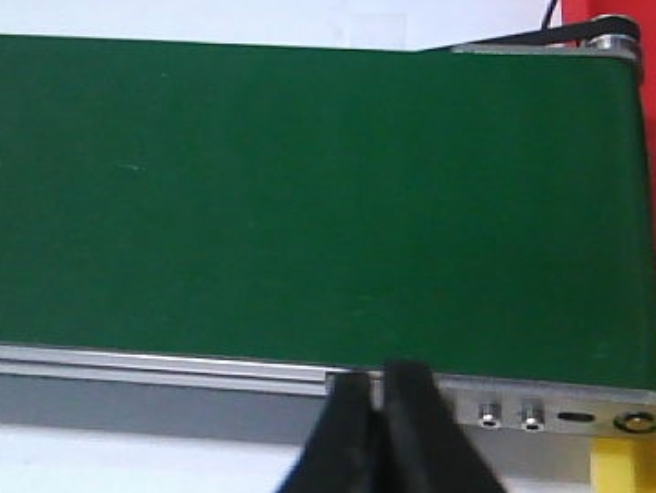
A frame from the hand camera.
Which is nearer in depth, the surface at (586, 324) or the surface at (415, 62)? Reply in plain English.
Looking at the surface at (586, 324) and the surface at (415, 62), the camera sits closer to the surface at (586, 324).
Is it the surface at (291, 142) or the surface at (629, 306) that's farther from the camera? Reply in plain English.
Between the surface at (291, 142) and the surface at (629, 306), the object deeper in the scene is the surface at (291, 142).
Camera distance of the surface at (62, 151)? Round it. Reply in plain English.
By my estimate, the surface at (62, 151) is 0.36 m from the camera.
